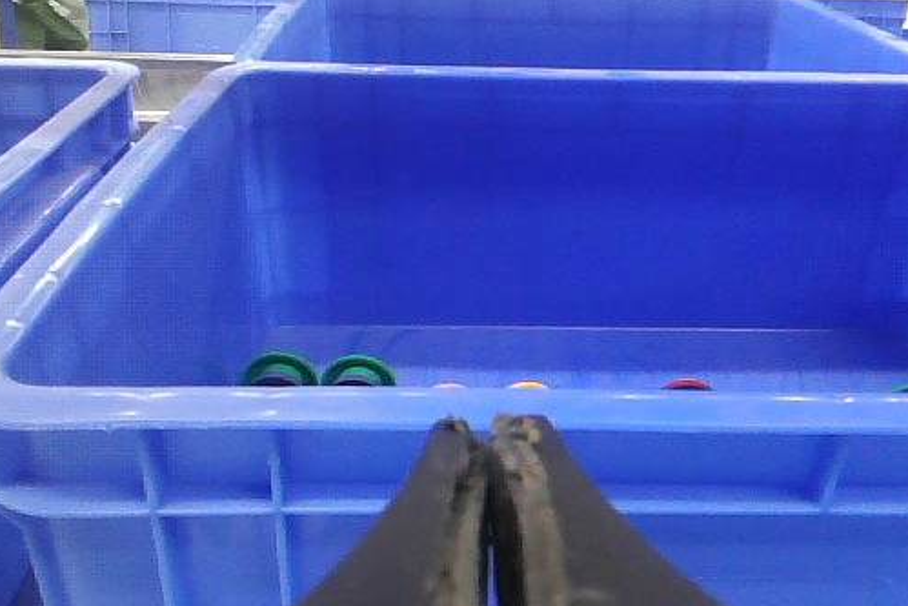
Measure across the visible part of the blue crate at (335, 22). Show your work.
True size ≈ 43.0 cm
Opposite edges: (265, 20), (891, 37)
Size in the image = sqrt((891 - 265)^2 + (37 - 20)^2) = 626 px
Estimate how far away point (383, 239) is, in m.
0.520
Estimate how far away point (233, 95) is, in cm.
45.5
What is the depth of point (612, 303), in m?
0.544
